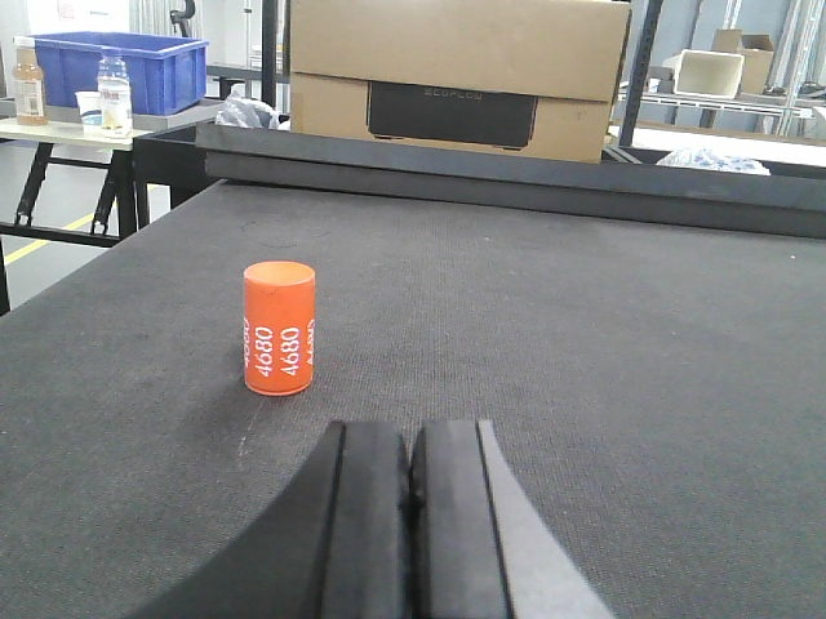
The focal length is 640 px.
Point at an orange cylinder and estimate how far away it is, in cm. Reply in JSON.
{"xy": [280, 329], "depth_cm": 39.5}
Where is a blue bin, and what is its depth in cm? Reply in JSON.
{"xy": [158, 80], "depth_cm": 147.5}
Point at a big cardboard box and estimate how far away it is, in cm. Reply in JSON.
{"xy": [458, 78], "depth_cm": 88.8}
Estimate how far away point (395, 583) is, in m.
0.073
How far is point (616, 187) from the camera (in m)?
0.907
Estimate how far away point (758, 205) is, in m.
0.908
